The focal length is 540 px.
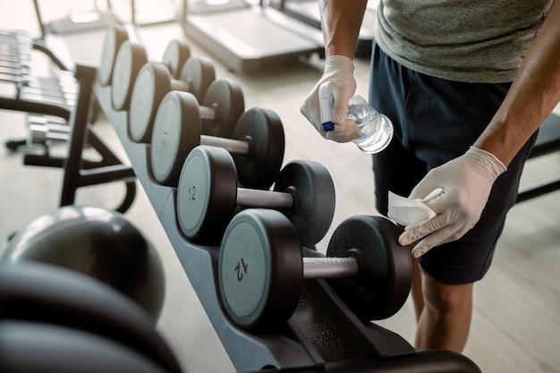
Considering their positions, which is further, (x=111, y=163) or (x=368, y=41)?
(x=368, y=41)

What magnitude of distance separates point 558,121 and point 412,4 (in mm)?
1477

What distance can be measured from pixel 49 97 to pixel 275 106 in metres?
1.39

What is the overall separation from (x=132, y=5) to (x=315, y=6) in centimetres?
146

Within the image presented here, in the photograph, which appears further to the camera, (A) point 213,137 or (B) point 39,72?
(B) point 39,72

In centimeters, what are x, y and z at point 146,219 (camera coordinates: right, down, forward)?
(-55, 14, 221)

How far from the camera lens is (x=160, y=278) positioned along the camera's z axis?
1489mm

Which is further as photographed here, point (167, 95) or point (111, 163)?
point (111, 163)

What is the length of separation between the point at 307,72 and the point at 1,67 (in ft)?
6.78

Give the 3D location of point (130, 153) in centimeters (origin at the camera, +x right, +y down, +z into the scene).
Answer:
(-40, -9, 144)

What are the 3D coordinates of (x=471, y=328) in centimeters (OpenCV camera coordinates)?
(64, 48, 182)

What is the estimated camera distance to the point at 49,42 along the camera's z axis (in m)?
3.42

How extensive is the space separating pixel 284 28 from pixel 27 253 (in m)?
3.02

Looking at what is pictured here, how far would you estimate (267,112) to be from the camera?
1.28 meters

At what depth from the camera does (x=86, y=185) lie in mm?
1927

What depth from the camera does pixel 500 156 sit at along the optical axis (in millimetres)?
939

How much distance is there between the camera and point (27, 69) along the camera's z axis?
2117mm

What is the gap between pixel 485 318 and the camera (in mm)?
1858

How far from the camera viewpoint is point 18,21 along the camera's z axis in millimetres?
3865

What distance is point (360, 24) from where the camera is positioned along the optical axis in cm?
129

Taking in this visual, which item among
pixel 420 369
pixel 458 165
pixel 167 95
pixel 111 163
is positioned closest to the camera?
pixel 420 369

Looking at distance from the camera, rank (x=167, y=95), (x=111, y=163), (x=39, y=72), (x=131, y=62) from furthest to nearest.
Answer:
(x=39, y=72) → (x=111, y=163) → (x=131, y=62) → (x=167, y=95)

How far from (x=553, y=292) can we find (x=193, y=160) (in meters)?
1.55
